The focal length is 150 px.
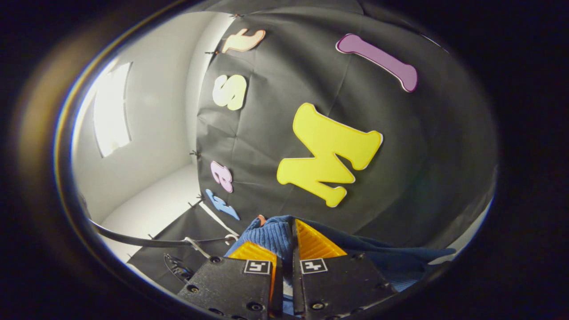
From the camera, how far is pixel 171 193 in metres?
1.605

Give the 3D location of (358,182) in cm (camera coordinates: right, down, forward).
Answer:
(25.0, 7.3, 44.2)

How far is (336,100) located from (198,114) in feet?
2.827

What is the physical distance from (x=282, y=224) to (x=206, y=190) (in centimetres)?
117.5

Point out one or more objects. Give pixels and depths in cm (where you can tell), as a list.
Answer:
- rail [146,242]
- blue garment [270,236]: 10.0 cm

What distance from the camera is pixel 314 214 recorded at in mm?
581

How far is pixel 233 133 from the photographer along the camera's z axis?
659mm

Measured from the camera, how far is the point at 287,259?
3.02 inches

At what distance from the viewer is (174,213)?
1.410 m

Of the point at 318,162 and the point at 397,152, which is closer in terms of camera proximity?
the point at 397,152

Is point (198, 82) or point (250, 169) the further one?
point (198, 82)

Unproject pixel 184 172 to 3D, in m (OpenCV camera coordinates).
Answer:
(-1.704, 0.176, 1.982)

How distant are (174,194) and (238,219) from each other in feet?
4.719

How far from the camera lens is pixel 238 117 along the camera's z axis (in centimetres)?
60.9

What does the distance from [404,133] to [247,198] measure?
808 mm

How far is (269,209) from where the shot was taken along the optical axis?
0.717 metres

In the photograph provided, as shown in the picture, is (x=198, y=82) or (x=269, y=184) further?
(x=198, y=82)

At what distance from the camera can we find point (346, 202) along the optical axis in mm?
489
